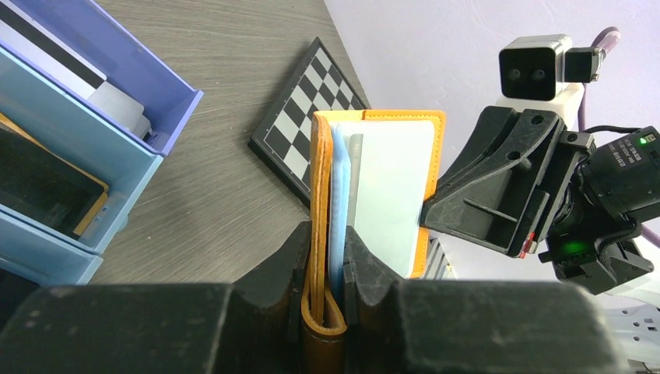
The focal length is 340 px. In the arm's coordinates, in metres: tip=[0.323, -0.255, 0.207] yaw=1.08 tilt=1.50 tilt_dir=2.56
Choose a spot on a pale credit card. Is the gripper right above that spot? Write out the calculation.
Pale credit card: at (394, 195)
Spot straight below the gripper: (129, 302)
Offset right in the picture ≈ 0.039 m
Offset up in the picture ≈ 0.030 m
Picture right, in the arm's axes = (cos(yaw), sin(yaw)) = (cos(1.08), sin(1.08)) = (0.471, 0.882)
Picture up, in the arm's axes = (-sin(yaw), cos(yaw)) = (-0.882, 0.471)
Move = offset right × picture right + offset up × picture up = 0.039 × (0.471, 0.882) + 0.030 × (-0.882, 0.471) = (-0.008, 0.049) m
Target = tip + move = (0.323, -0.255) + (-0.008, 0.049) = (0.315, -0.206) m
Distance to move = √((-0.008)² + 0.049²) = 0.050 m
Lined up (within 0.02 m)? 0.050 ≥ 0.02, so no
